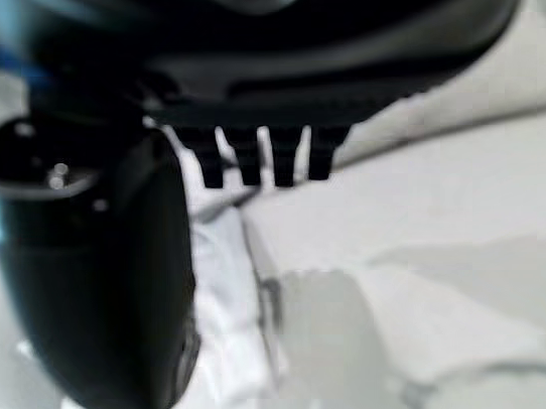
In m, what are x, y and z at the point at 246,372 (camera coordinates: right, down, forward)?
(-0.021, 0.131, 0.241)

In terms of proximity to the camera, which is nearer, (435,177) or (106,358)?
(106,358)

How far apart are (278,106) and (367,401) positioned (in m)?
0.215

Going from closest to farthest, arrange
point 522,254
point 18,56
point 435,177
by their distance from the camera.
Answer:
1. point 18,56
2. point 522,254
3. point 435,177

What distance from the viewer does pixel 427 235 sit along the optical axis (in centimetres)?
25.2

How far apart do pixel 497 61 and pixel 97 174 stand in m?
0.377

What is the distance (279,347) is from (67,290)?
0.210 meters

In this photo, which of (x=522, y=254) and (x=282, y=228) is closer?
(x=522, y=254)

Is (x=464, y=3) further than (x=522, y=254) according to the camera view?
No

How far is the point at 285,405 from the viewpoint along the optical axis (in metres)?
0.223

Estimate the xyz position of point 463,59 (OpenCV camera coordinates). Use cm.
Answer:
(4.0, -3.0, 6.3)

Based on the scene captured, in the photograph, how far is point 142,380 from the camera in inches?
2.79

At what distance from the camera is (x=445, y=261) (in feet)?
0.757

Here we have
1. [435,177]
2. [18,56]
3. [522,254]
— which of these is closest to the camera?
[18,56]

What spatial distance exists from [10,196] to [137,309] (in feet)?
0.102

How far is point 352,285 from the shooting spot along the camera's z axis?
0.800 feet

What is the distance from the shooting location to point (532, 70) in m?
0.294

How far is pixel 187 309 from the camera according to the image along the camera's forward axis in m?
0.089

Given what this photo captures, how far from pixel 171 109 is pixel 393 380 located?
0.217 meters

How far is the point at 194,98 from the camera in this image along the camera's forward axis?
2.45 inches

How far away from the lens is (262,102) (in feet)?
0.213

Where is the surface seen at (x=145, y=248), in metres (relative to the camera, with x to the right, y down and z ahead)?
(-0.026, 0.009, 0.064)
